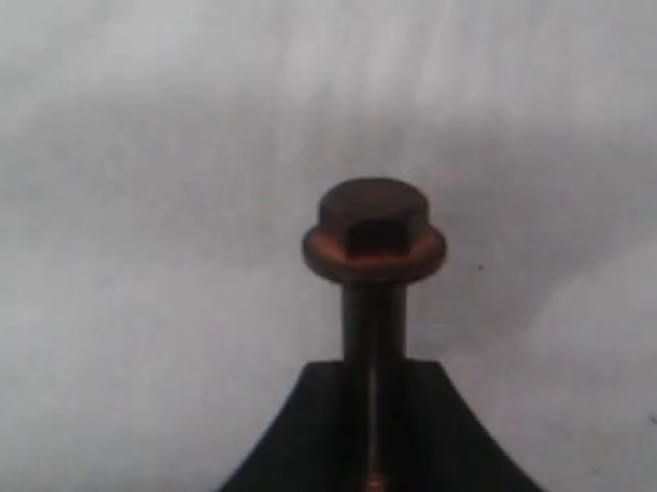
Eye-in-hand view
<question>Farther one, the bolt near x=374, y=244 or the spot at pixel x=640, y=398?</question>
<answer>I think the spot at pixel x=640, y=398.</answer>
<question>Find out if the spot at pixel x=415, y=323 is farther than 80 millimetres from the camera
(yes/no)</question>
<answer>Yes</answer>
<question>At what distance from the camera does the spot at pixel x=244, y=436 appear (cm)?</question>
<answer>Roughly 14.6 centimetres from the viewpoint.</answer>
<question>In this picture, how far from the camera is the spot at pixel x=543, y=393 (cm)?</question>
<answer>Roughly 15.1 centimetres from the viewpoint.</answer>
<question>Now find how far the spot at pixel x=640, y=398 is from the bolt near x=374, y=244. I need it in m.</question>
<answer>Around 0.093 metres.</answer>
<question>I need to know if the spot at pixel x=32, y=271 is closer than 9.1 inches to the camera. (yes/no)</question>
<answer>Yes</answer>
